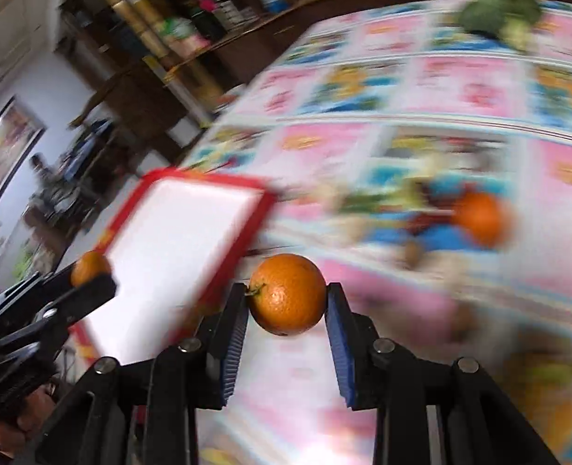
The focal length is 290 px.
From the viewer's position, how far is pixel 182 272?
0.275 meters

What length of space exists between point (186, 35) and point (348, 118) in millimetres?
1845

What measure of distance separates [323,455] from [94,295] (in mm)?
181

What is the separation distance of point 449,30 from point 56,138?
17.797 ft

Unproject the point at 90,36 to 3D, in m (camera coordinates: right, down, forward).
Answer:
(-2.415, -2.372, 2.263)

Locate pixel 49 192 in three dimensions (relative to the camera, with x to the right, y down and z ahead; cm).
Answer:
(-306.4, -48.4, 274.2)

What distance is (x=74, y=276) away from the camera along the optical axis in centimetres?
17.3

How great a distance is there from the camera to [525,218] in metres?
0.138

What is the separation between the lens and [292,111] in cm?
36.1

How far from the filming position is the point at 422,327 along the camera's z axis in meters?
0.146

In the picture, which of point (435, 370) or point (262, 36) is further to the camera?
point (262, 36)

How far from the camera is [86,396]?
0.171 feet

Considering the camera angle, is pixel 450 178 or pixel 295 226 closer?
pixel 450 178

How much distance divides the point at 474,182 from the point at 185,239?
11.11 inches

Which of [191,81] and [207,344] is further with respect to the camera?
[191,81]

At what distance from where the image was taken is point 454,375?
62 mm

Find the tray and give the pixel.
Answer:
[213,181]

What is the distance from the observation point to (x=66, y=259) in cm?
311.2
